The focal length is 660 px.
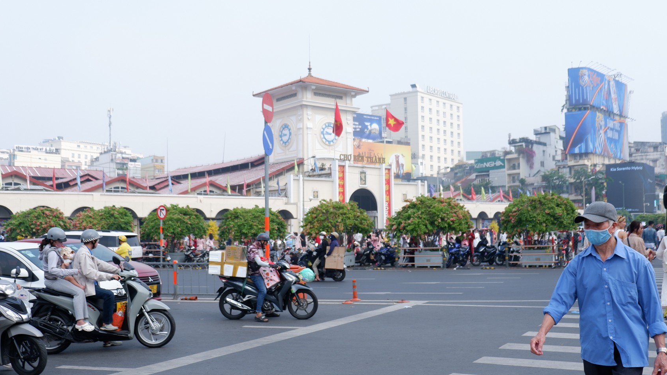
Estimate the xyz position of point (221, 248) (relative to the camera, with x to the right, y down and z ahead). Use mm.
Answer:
(-5681, 3116, 33463)

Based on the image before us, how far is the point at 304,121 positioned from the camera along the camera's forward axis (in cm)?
6682

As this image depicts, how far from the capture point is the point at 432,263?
88.2 ft

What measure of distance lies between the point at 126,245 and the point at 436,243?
15200mm

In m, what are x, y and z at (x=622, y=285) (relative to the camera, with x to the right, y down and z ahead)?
(1.62, 0.55, 3.68)

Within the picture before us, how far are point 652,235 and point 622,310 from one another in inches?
1203

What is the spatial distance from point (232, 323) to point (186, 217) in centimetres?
2360

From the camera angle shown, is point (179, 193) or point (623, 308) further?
point (179, 193)

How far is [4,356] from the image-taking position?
22.5 ft

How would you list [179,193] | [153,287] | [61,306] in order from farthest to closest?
[179,193]
[153,287]
[61,306]

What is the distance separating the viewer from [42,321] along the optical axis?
322 inches

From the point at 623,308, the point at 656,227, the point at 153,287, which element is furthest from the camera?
the point at 656,227

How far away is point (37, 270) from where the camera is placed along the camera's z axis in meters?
10.1

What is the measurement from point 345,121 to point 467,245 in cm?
4314

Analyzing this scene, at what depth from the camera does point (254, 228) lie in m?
35.6

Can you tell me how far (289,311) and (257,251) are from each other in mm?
1199

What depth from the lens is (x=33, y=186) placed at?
42.4 m

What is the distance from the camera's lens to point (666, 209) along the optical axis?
49.6ft

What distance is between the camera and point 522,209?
25819 mm

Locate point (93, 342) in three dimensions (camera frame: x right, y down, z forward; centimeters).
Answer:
(-305, 196, 836)

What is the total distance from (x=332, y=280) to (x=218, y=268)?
10.3m

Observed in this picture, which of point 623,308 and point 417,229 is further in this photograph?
point 417,229

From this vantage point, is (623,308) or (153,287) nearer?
(623,308)
